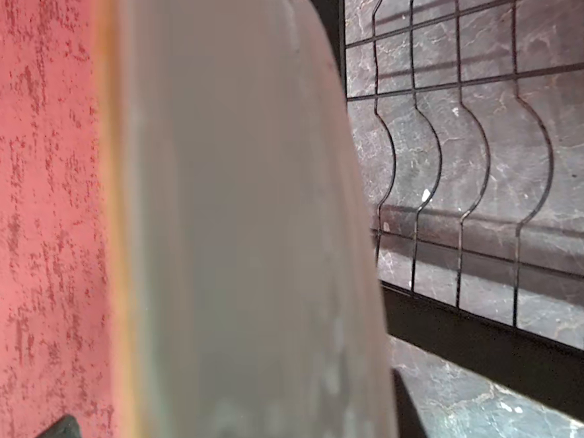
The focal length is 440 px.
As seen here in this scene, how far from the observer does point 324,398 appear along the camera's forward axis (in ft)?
0.251

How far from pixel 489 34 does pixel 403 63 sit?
0.212ft

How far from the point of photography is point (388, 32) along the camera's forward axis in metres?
0.282

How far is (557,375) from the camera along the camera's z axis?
19.2cm

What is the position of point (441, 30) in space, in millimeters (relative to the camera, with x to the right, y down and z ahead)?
(89, -105, 246)

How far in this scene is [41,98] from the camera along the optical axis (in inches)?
26.46

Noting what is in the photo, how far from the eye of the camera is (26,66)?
2.163 ft

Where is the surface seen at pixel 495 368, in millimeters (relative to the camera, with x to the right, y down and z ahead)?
(91, 61, 201)

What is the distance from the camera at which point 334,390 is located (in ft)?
0.258

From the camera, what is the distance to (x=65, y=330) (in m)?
0.712

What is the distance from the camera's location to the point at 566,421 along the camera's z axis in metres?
0.241

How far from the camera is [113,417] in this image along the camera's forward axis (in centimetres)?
75.5

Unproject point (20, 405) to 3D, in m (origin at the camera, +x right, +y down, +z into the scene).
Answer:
(-0.364, 0.228, 0.691)
